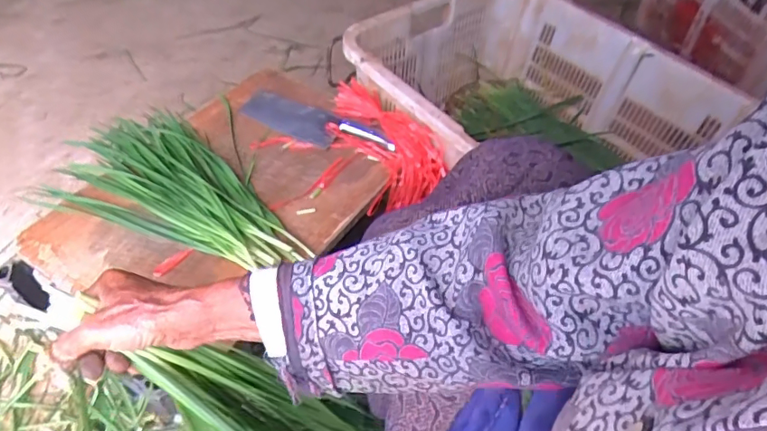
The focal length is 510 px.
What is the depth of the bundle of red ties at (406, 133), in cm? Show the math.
Opposite edges: (340, 82), (428, 194)
Physical size across the line of sight ≈ 23.8 cm
Size in the image = √((428 − 340)² + (194 − 82)²) = 142 px
Depth = focal length × physical size / size in the image = 510 × 23.8 / 142 = 85.5 cm
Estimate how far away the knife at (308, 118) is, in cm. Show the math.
Opposite edges: (246, 103), (394, 152)
Physical size across the line of sight ≈ 26.8 cm
Size in the image = √((394 − 246)² + (152 − 103)²) = 156 px
Depth = focal length × physical size / size in the image = 510 × 26.8 / 156 = 87.6 cm
